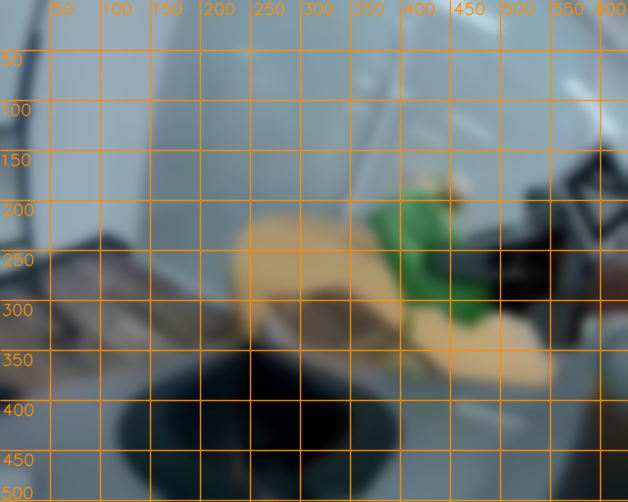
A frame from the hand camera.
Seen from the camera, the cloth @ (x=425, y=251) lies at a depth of 22.9 cm.
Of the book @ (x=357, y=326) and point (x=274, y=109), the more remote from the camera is point (x=274, y=109).
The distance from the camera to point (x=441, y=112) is 88.1 cm.
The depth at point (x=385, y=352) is 25.9 cm.
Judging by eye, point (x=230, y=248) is 115.5 cm from the camera.
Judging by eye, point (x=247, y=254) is 41.8 cm from the camera.
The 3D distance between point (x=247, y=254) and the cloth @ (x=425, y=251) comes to 30.0 cm.
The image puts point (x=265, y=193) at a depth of 104.3 cm.
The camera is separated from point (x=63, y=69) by 45.1 cm.
